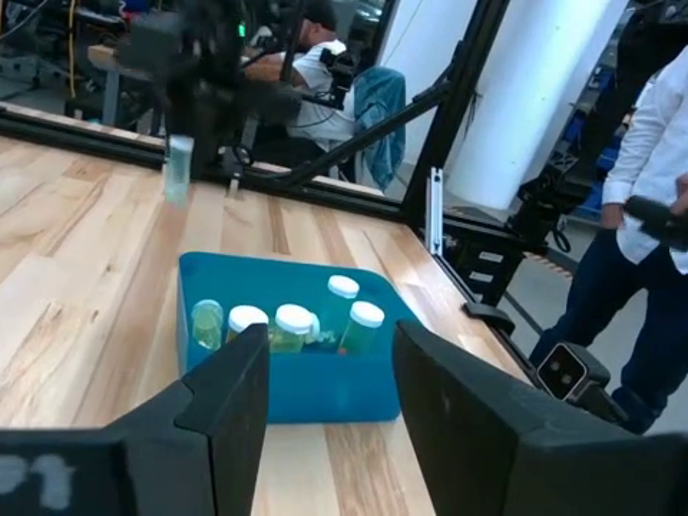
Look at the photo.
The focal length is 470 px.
in my own camera frame should I move up or down so I'm pointing straight at the teal basket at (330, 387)
Reply in plain English. Go down.
need to line the fingers up with the white cap at (366, 313), which way, left or right? Reply in plain English. From what I can see, right.
How far away along the pointing direction is the teal basket from the gripper fingertips? Roughly is fine. Reply in plain English. 18 cm or so.
